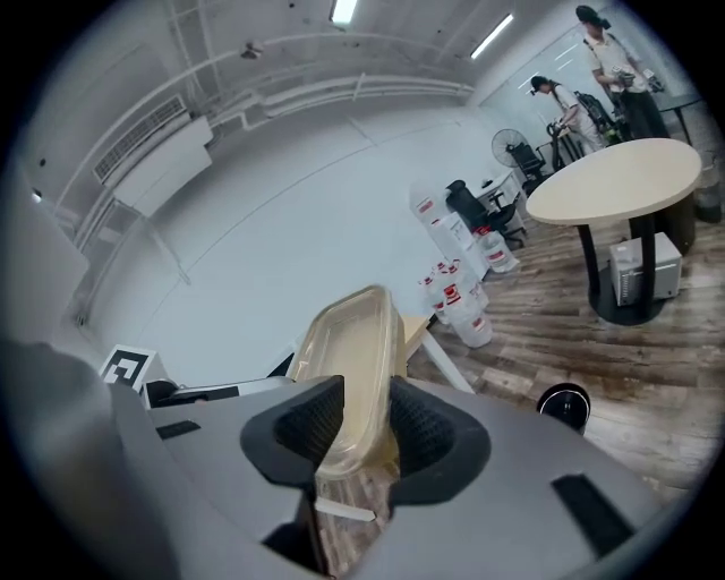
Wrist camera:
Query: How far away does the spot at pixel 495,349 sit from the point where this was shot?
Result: About 110.4 centimetres from the camera.
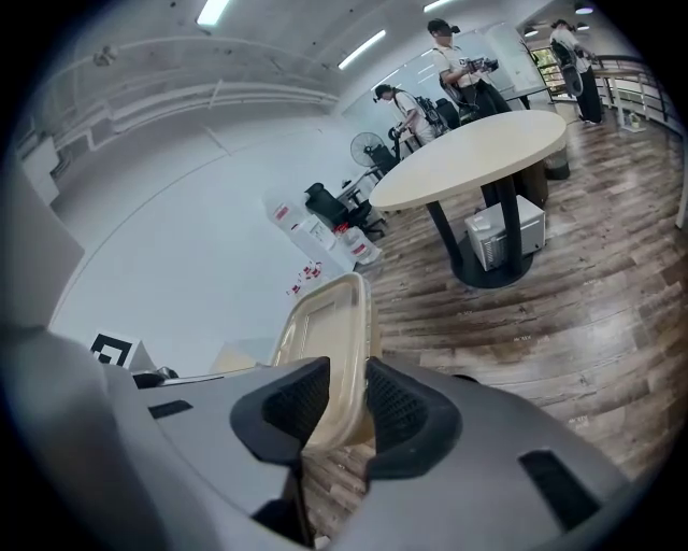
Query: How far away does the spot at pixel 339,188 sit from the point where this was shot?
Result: About 290.9 centimetres from the camera.
